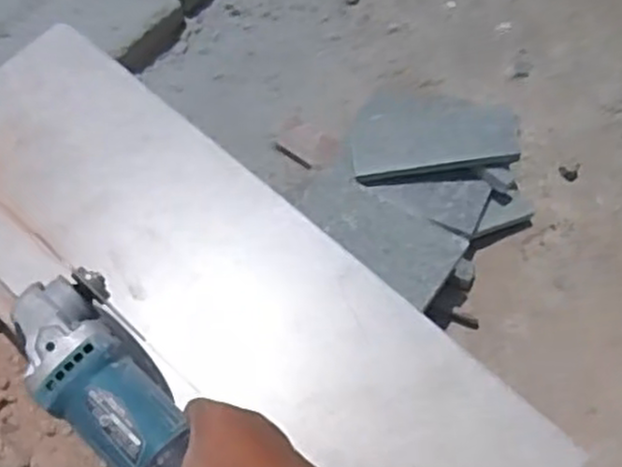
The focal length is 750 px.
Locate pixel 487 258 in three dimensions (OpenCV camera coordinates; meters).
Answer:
(0.170, 0.025, 0.735)

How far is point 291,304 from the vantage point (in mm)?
590

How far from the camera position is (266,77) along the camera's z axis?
0.834 meters

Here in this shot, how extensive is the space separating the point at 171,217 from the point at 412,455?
0.886 ft

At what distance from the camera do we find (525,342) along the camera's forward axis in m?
0.691

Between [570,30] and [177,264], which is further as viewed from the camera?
[570,30]

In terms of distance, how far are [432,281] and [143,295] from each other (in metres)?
0.245

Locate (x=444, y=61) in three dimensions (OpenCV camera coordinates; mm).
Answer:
(146, -188, 845)

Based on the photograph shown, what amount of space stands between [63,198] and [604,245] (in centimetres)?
50.6

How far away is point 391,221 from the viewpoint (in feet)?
2.208

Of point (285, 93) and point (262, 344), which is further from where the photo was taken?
point (285, 93)

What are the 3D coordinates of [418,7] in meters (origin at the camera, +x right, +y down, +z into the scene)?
(0.121, -0.257, 0.879)

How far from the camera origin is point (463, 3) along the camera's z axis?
2.894 feet

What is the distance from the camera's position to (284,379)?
1.865ft

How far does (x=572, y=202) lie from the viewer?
758 millimetres

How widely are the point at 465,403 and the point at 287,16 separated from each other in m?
0.506

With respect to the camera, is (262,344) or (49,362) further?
(262,344)

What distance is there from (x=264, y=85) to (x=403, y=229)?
0.260 metres

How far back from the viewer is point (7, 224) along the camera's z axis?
0.616 m

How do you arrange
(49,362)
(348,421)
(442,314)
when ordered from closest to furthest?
(49,362) < (348,421) < (442,314)

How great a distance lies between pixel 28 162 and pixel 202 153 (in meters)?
0.156

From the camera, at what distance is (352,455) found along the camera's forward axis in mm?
542

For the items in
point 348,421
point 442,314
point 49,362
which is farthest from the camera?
point 442,314
